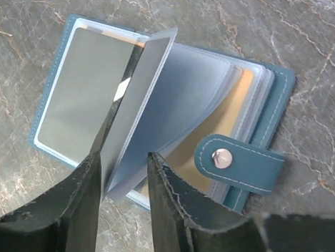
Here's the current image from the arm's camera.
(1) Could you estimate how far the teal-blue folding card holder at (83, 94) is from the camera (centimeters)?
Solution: Roughly 20 cm
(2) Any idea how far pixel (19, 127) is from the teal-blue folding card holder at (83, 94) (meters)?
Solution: Roughly 0.08 m
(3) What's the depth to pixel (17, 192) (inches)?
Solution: Roughly 9 in
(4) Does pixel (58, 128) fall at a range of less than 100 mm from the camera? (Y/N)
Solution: N
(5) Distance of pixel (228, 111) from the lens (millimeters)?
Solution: Roughly 166 mm
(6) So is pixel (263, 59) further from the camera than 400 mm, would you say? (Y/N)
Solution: N
